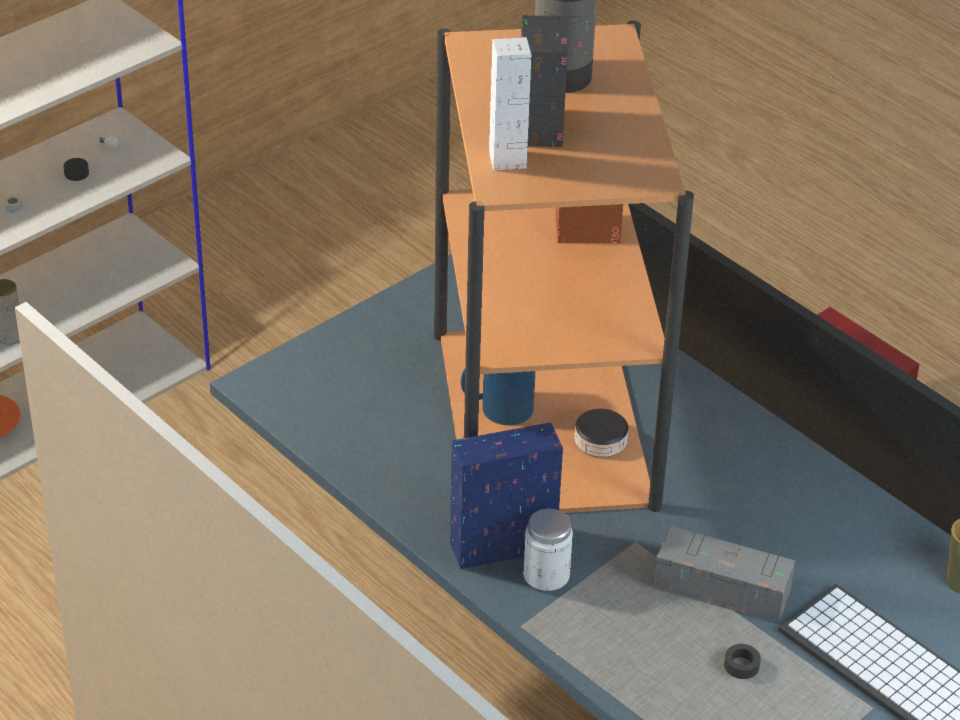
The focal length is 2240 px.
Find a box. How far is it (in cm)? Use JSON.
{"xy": [501, 491], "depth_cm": 330.8}
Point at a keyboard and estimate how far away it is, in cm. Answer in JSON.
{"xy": [876, 657], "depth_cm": 325.2}
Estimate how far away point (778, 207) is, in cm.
542.8
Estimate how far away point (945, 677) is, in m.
3.226
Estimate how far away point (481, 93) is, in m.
3.285
